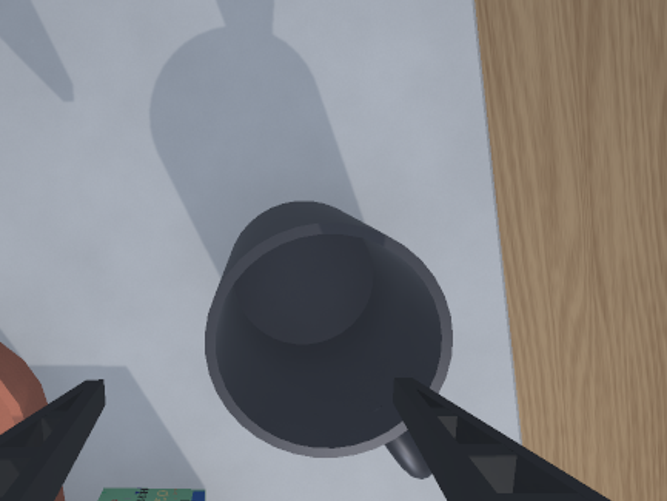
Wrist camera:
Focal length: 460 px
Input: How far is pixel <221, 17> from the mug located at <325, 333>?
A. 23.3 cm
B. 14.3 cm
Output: B.
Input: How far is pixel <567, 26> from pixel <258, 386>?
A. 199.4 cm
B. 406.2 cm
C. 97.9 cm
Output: C.
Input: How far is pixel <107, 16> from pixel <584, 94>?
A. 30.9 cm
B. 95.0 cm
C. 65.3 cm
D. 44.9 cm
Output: B.
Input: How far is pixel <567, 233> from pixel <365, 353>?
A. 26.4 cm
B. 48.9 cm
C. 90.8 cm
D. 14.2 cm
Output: C.
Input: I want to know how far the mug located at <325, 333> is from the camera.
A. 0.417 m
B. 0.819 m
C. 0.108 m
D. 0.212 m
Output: D.
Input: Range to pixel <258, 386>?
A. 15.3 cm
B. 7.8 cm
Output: A.
